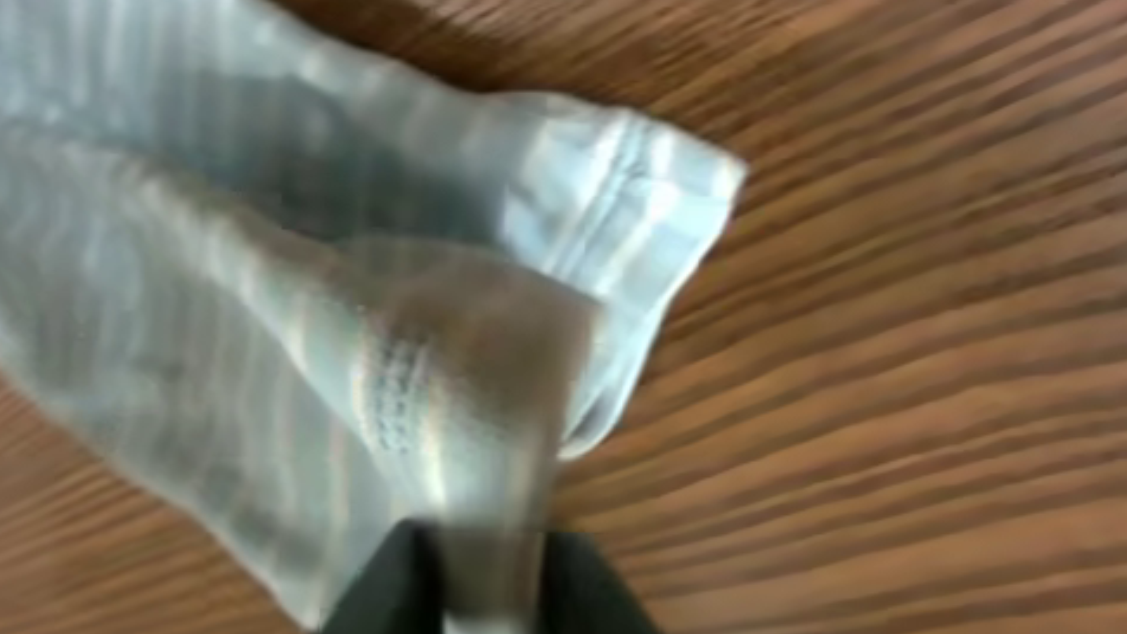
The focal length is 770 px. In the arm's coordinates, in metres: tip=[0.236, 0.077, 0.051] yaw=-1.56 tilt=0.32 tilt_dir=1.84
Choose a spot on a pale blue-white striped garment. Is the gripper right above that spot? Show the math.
Pale blue-white striped garment: at (311, 266)
Where the gripper would land: (500, 555)
Gap right in the picture ≈ -0.050 m
Gap up in the picture ≈ 0.010 m
Picture right, in the arm's axes = (cos(yaw), sin(yaw)) = (cos(-1.56), sin(-1.56)) = (0.011, -1.000)
Picture up, in the arm's axes = (-sin(yaw), cos(yaw)) = (1.000, 0.011)
Move = gap right * picture right + gap up * picture up = -0.050 * (0.011, -1.000) + 0.010 * (1.000, 0.011) = (0.009, 0.050) m
New position = tip + move = (0.236, 0.077) + (0.009, 0.050) = (0.245, 0.127) m
Distance to move = sqrt(0.009^2 + 0.050^2) = 0.051 m
Lined up (within 0.02 m)? 0.051 >= 0.02, so no
